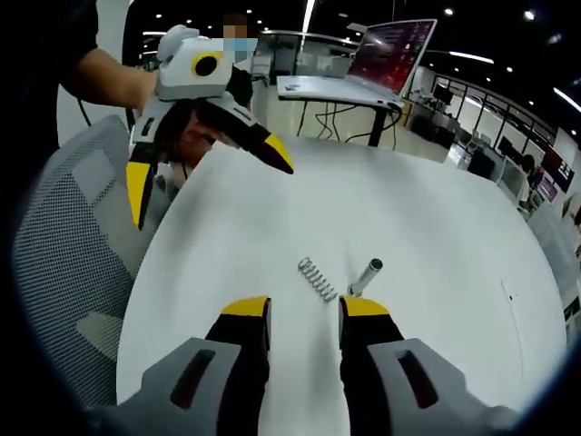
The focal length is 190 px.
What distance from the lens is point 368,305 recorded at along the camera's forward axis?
8.8 centimetres

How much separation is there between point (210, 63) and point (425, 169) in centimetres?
55.5

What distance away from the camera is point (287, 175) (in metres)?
0.33

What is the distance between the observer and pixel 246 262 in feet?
0.65

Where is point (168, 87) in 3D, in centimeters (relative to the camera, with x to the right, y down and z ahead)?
(-11.9, -11.7, 11.6)

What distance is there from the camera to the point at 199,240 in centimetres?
20.9

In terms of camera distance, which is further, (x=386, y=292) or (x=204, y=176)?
(x=204, y=176)

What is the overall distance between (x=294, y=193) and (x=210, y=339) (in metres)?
0.25

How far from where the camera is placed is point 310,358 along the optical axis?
132 millimetres

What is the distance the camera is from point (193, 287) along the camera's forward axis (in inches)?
6.50

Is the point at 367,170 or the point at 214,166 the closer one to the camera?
the point at 214,166

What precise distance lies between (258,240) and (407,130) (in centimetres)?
513.7

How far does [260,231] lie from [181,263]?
104mm

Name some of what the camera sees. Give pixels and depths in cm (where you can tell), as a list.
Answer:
- mesh chair (64, 272)
- pin (366, 274): 15.2 cm
- spring (317, 278): 18.7 cm

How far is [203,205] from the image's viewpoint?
252 millimetres

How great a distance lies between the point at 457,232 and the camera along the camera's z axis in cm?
27.4

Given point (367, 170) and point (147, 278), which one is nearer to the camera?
point (147, 278)

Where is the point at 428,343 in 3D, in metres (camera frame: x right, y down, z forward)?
(0.141, 0.139, 0.137)
